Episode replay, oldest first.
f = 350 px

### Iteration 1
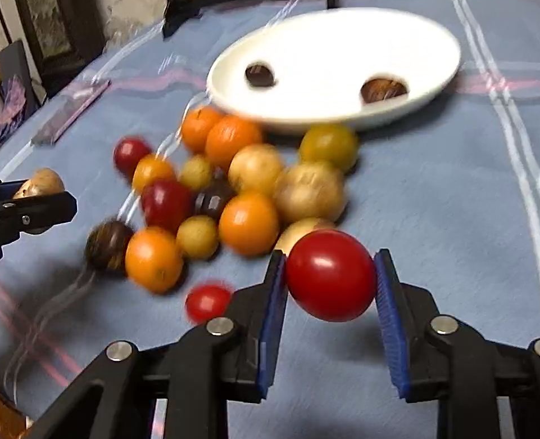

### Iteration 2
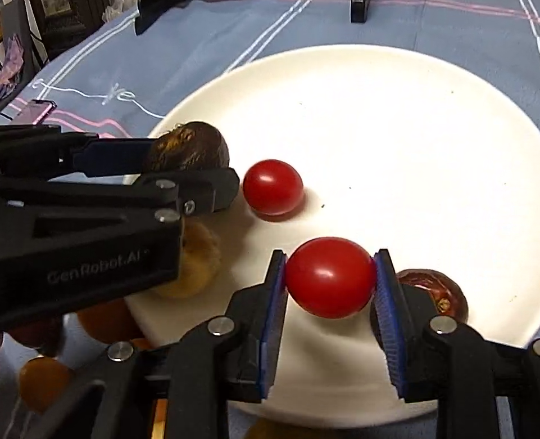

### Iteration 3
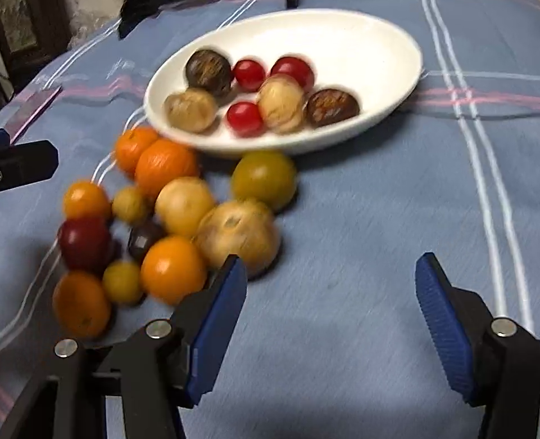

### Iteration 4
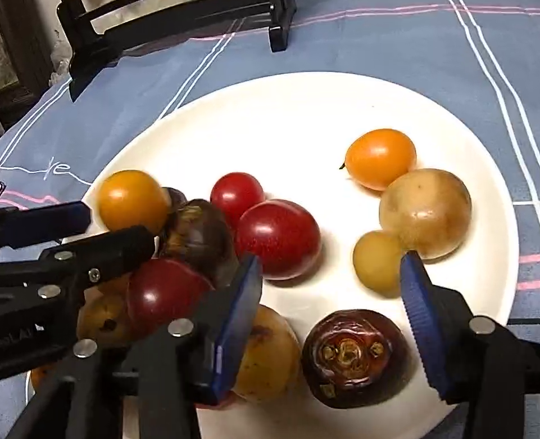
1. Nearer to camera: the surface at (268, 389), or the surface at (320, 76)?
The surface at (268, 389), I think.
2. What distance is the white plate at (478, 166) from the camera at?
Close to 148 millimetres.
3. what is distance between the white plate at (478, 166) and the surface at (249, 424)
Roughly 163 millimetres.
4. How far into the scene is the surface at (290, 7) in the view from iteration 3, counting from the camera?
The depth is 479 millimetres.
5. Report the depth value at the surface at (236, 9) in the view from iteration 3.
Roughly 513 millimetres.
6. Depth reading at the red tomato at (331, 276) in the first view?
Roughly 107 millimetres.
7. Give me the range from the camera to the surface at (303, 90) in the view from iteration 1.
I'd say 319 millimetres.
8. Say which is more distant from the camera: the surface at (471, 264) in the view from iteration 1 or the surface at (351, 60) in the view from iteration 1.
The surface at (351, 60) in the view from iteration 1 is more distant.
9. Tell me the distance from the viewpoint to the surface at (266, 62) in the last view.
It's roughly 350 millimetres from the lens.
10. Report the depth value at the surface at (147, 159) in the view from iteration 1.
The camera is 256 millimetres from the surface at (147, 159) in the view from iteration 1.
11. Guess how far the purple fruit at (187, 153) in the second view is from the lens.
It's about 155 millimetres away.
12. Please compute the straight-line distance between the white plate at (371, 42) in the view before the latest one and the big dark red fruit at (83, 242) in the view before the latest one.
Best guess: 316 millimetres.
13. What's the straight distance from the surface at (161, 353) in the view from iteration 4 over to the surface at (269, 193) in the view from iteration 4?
148 millimetres
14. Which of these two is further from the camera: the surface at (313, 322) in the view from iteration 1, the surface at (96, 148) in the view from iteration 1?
That's the surface at (96, 148) in the view from iteration 1.
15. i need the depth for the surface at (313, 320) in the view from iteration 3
Its depth is about 168 millimetres.
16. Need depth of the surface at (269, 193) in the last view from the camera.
212 millimetres.
